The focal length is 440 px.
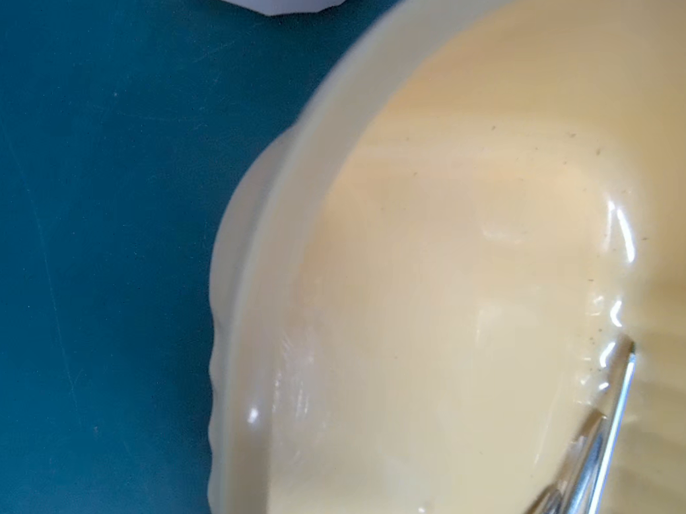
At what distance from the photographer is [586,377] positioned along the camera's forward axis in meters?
0.174

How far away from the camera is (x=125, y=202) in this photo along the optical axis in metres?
0.170

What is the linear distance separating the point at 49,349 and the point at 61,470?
0.140ft

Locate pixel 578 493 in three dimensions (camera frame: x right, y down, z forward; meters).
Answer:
(0.075, 0.074, 0.174)

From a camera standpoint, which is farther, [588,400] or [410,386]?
[588,400]

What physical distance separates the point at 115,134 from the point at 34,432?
117 mm

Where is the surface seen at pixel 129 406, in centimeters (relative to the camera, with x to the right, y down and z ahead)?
(-8.3, 5.5, 15.9)

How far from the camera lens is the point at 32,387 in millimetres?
148

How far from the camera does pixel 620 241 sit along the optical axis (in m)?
0.171

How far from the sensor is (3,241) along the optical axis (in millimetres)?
151

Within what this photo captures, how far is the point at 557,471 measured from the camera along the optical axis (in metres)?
0.174

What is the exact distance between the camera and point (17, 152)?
0.158 metres

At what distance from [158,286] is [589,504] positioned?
0.169 m

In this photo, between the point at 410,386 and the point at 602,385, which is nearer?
the point at 410,386

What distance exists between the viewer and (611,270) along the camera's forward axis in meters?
0.173

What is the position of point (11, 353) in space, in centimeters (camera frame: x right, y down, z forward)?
(-12.7, 3.6, 14.6)

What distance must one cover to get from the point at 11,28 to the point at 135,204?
3.64 inches

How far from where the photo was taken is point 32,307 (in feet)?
0.497

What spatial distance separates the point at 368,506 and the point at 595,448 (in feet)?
0.262

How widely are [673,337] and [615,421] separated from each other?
0.103 feet
